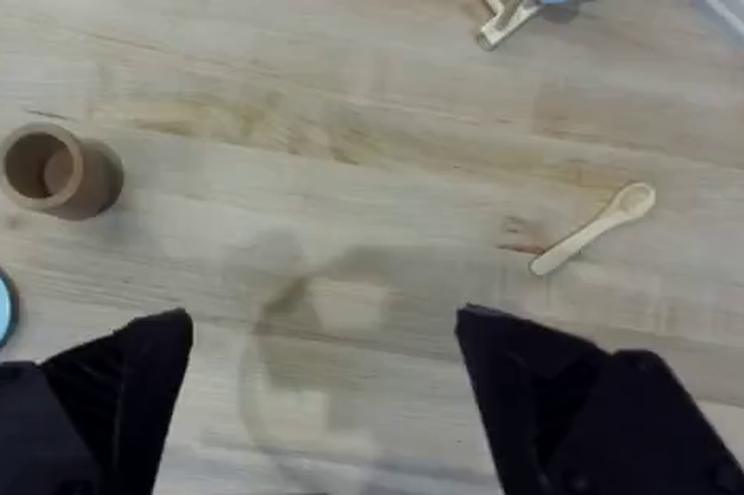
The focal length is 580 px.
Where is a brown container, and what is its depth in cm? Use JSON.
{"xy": [51, 168], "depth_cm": 42.2}
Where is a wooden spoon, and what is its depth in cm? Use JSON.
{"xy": [634, 200], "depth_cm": 44.4}
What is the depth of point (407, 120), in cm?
44.4
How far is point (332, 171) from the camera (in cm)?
44.2
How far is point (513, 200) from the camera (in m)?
0.445
